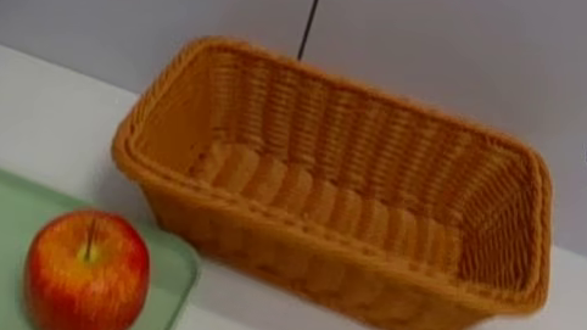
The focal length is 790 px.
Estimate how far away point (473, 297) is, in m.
0.465
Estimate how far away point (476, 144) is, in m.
0.605
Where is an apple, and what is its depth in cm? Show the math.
Location: (88, 261)
Opposite edges: (26, 278), (147, 278)
Span in the image = 147 - 26 = 121 px
Physical span ≈ 7.0 cm
Distance = focal length · physical span / span in the image = 790 · 7.0 / 121 = 45.7 cm
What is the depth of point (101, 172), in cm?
62.7
